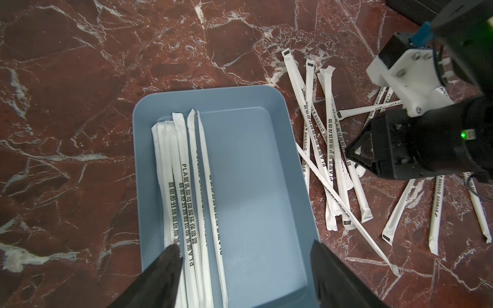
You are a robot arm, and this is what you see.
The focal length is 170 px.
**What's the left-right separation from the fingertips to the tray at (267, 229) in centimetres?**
Right by 2.8 cm.

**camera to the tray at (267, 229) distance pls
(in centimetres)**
About 22.4 cm.

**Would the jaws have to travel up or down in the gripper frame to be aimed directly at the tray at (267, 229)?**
Down.

